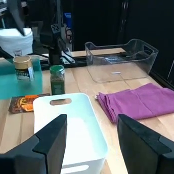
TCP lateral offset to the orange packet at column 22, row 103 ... left 176 mm
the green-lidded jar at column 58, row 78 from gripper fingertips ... 387 mm
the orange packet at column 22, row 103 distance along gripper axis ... 366 mm
